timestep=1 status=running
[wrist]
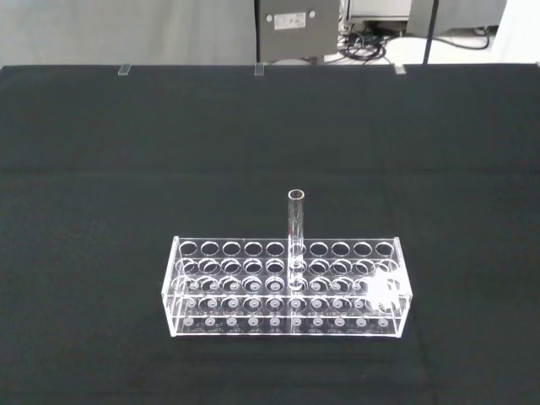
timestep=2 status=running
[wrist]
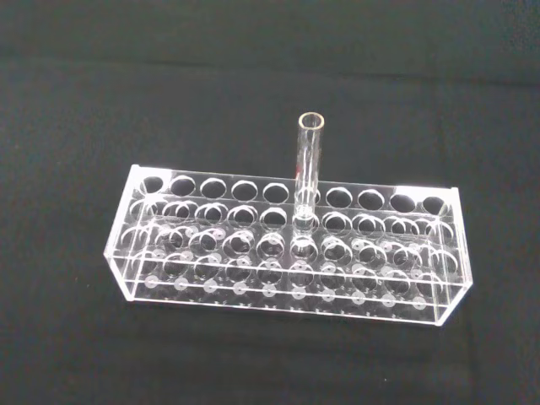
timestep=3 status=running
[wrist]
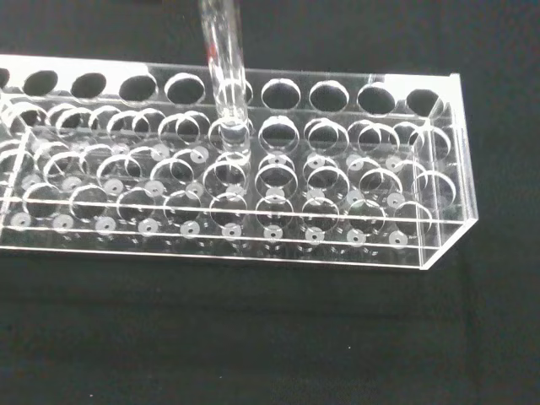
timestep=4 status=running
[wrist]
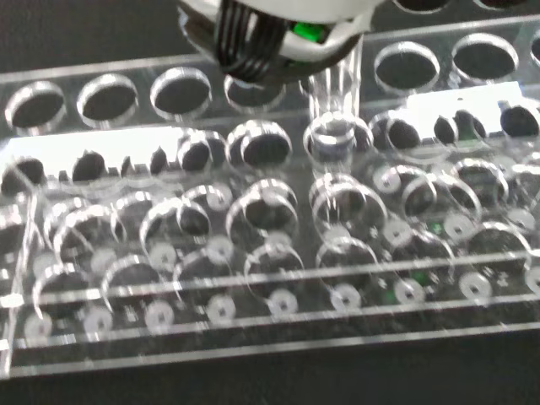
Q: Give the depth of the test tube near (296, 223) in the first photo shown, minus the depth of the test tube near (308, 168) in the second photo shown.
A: 176 millimetres
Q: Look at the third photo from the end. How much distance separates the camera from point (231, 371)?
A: approximately 382 millimetres
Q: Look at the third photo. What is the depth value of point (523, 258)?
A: approximately 300 millimetres
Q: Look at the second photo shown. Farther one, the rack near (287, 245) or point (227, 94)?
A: point (227, 94)
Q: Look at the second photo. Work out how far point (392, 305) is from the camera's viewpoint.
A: approximately 407 millimetres
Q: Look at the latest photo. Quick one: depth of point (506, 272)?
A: approximately 193 millimetres
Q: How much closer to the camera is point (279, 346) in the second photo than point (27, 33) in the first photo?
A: 918 millimetres
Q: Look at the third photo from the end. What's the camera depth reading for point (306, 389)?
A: approximately 376 millimetres
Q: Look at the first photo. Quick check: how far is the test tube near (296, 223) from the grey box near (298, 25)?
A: approximately 1686 millimetres
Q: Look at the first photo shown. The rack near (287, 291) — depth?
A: approximately 548 millimetres
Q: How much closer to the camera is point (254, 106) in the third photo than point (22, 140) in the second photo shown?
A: 253 millimetres
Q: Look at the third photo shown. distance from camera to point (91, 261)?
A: approximately 291 millimetres
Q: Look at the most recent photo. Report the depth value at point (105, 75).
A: approximately 170 millimetres
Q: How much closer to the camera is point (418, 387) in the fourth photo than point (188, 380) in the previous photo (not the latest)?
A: 83 millimetres
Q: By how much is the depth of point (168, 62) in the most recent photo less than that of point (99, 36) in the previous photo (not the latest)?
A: 191 millimetres
